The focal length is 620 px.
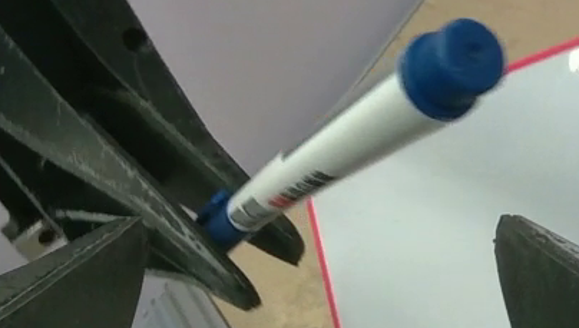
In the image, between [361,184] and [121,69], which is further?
[361,184]

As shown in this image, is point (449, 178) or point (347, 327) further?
point (347, 327)

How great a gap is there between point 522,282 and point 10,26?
6.32 inches

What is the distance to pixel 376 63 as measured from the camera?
890mm

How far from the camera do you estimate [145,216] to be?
0.571 ft

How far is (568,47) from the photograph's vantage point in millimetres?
399

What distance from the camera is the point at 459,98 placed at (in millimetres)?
69

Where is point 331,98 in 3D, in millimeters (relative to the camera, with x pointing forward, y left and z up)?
(934, -65, 100)

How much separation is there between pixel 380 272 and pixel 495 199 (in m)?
0.120

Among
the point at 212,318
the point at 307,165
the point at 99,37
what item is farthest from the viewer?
the point at 212,318

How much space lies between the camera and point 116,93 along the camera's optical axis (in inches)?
7.49

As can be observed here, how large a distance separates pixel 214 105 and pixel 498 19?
38.9cm

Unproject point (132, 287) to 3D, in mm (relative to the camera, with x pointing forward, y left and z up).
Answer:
(142, 35, -27)

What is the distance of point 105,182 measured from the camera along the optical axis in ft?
0.572

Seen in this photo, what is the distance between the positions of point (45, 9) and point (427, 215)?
0.352m

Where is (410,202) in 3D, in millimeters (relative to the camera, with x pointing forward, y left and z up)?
(489, -96, -30)

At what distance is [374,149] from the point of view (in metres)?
0.084

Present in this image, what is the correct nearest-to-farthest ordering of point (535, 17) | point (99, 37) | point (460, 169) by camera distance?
1. point (99, 37)
2. point (460, 169)
3. point (535, 17)

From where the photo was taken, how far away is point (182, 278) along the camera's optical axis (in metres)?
0.188

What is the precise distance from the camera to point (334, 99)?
93.9cm

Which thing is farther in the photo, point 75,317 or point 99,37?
point 99,37

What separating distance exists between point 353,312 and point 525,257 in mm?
425

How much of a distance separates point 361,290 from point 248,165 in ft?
1.371
